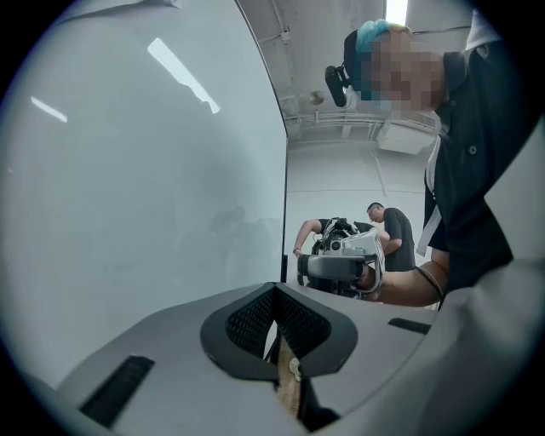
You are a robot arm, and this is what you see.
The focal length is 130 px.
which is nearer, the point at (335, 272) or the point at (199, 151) The point at (199, 151)
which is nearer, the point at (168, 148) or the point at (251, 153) The point at (168, 148)
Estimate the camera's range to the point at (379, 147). 174.1 cm
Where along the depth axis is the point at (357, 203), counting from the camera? 175.0 cm
